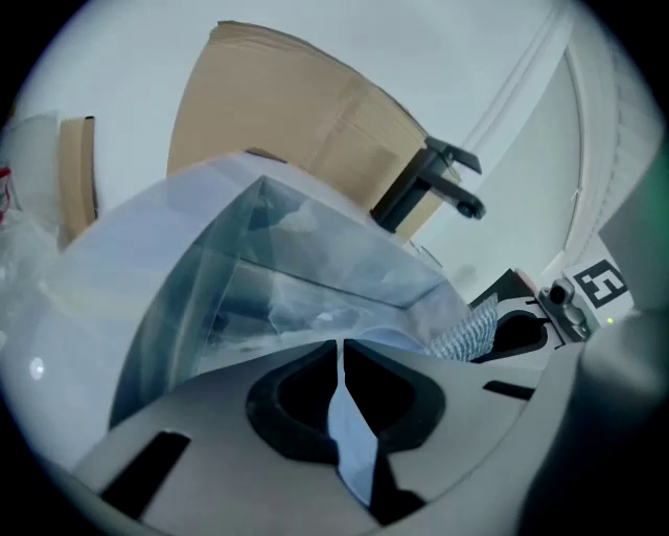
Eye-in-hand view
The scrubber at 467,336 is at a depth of 8.0 cm.
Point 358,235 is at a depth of 21.9 cm.
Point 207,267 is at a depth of 9.2 cm.
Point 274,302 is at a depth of 20.5 cm.
